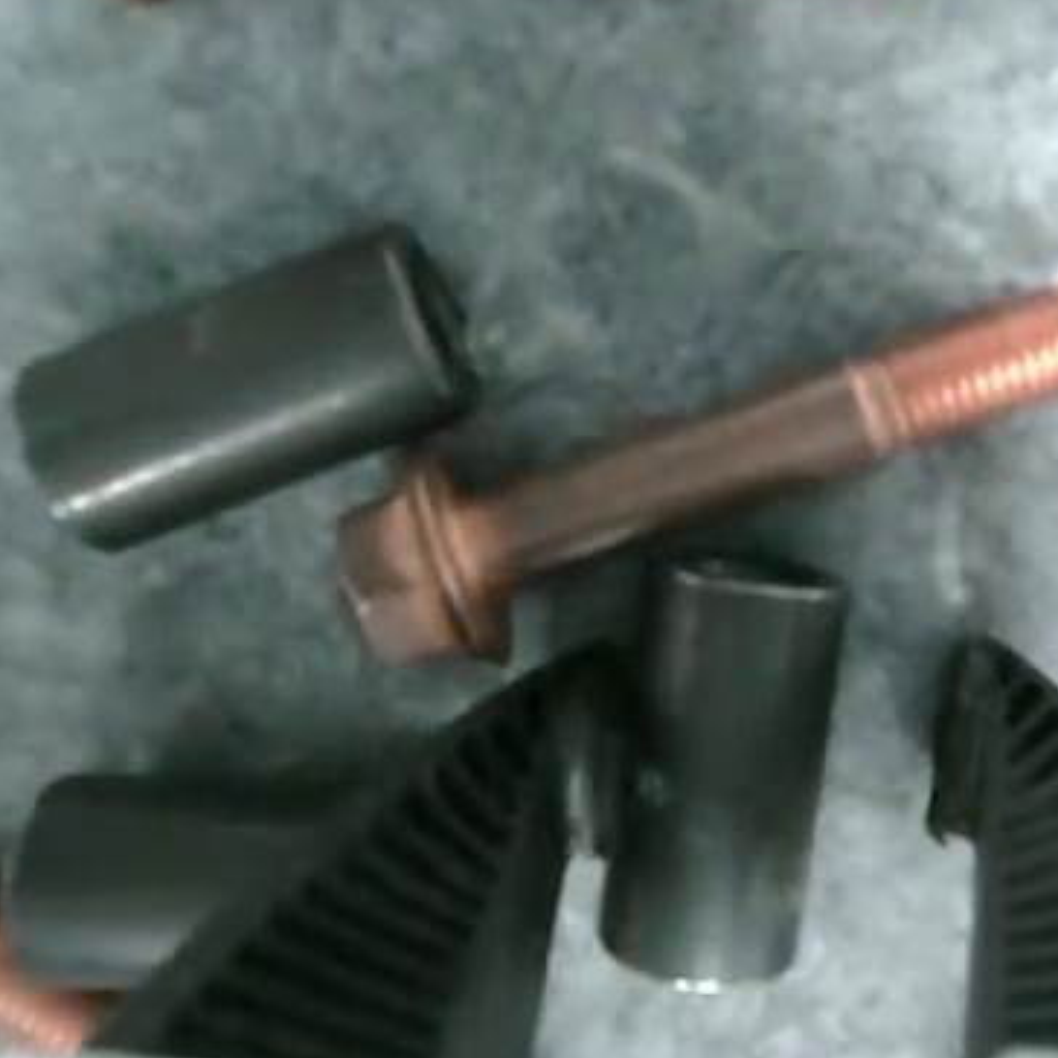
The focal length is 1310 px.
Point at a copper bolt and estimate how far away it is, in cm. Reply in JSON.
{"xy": [431, 559], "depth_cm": 9.8}
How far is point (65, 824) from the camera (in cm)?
10.3
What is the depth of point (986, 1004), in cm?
8.3
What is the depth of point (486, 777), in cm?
10.0
